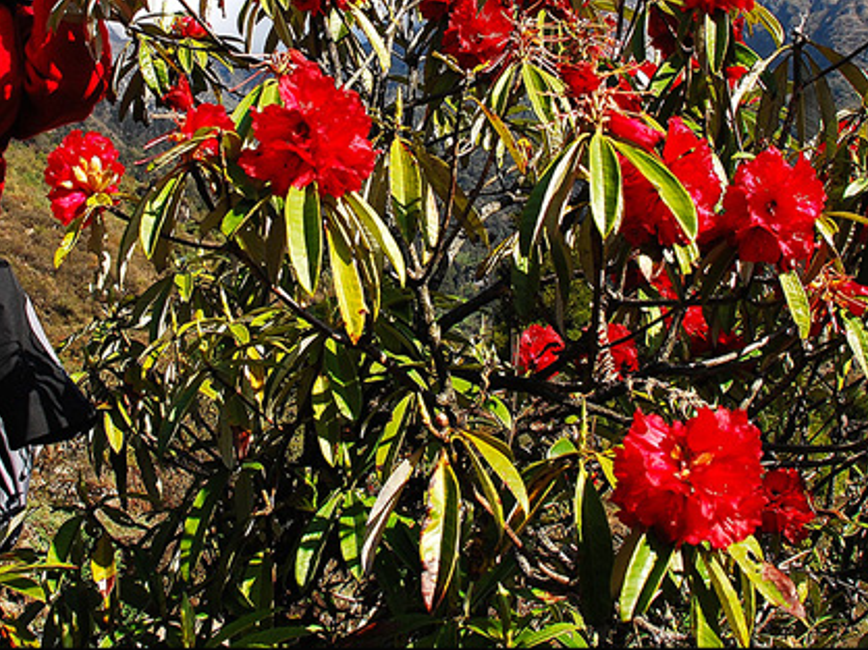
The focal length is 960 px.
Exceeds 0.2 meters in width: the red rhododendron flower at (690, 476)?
no
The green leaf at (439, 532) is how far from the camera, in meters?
about 0.748 meters
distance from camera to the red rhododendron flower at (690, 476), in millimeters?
about 702 millimeters
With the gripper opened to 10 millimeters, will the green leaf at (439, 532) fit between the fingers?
no
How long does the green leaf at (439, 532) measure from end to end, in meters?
about 0.120 meters
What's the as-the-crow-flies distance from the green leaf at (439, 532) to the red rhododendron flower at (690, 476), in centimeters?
about 19.5 centimeters
